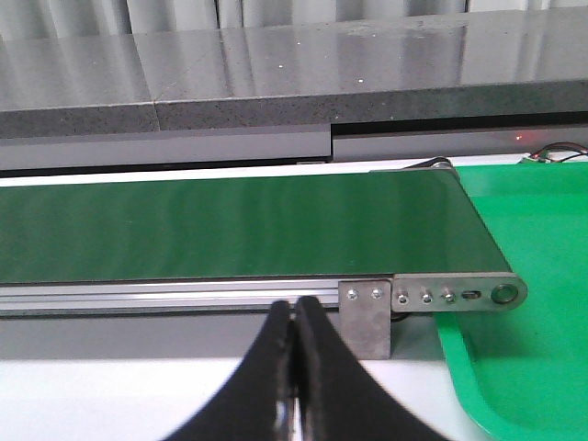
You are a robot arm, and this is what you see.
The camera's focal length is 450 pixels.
depth of the spot at pixel (581, 155) (inches): 22
which nearer the spot at pixel (367, 346) vs the spot at pixel (471, 111): spot at pixel (367, 346)
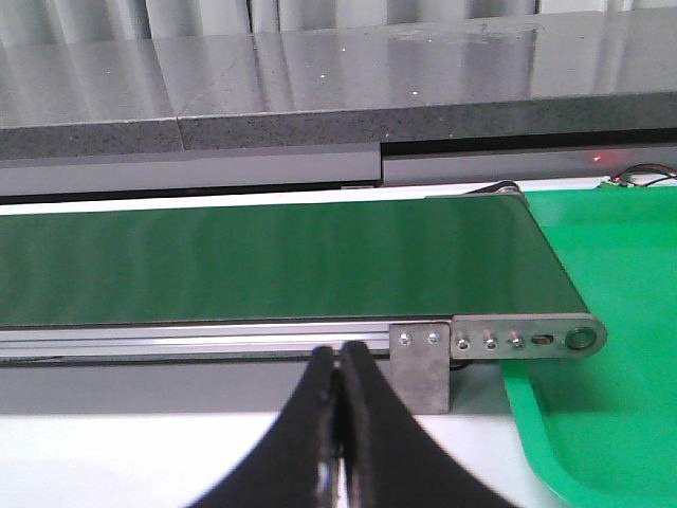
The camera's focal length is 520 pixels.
depth of the spot at pixel (231, 393) (inches): 14
which nearer the spot at pixel (582, 310) vs the spot at pixel (497, 369): spot at pixel (582, 310)
